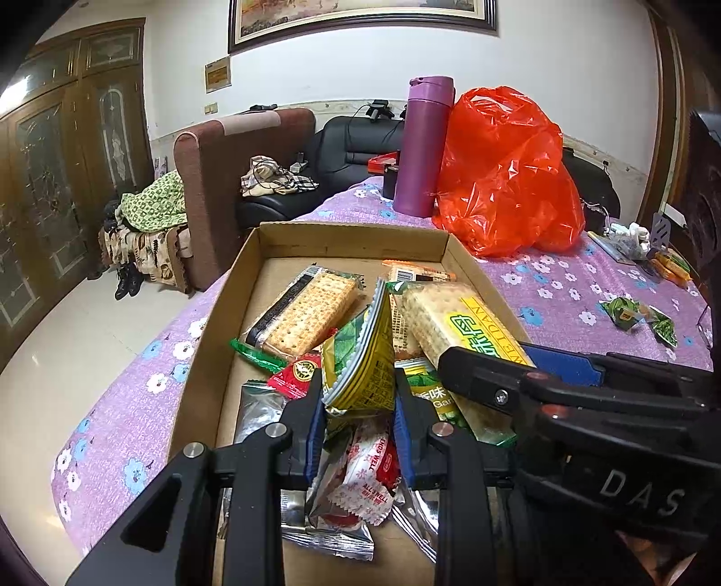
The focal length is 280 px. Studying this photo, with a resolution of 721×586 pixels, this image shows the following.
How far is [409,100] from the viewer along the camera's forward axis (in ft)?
1.028

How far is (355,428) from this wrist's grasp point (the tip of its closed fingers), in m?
0.028

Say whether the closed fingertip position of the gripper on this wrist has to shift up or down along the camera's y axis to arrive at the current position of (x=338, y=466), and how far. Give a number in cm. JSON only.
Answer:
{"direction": "down", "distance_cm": 3.1}

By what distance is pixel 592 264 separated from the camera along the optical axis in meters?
0.315

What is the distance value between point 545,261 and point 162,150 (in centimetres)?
332.3

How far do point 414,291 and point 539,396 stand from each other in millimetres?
93

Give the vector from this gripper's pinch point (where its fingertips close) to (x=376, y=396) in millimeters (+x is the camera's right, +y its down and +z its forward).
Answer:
(6, -2, -37)

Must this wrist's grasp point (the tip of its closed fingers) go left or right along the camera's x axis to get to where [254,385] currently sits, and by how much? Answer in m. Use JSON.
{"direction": "left", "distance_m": 0.058}

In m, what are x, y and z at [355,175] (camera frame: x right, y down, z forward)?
(-0.024, -0.709, 1.417)

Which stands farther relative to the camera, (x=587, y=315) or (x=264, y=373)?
(x=587, y=315)

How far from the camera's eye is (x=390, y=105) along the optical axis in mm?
1383

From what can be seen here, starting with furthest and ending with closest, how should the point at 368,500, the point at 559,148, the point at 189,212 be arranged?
the point at 189,212
the point at 559,148
the point at 368,500

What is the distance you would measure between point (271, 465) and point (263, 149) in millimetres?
1515

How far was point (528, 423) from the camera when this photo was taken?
5.9 centimetres

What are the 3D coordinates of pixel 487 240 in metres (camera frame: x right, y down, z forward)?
(0.153, -0.075, 0.300)

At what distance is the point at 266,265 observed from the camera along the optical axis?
26.9cm

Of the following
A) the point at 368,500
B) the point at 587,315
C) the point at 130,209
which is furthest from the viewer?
the point at 130,209

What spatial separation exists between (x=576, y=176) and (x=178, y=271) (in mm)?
2325

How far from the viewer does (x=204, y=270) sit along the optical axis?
1.324 m

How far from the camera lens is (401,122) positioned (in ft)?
4.393

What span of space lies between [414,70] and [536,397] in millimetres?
1859

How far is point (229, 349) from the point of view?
17.6 centimetres

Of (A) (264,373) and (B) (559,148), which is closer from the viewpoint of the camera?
(A) (264,373)

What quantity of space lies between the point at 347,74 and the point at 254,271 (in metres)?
1.816

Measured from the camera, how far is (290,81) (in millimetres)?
1445

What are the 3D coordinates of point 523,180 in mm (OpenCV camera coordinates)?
(202, -152, 273)

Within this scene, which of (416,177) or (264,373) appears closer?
(264,373)
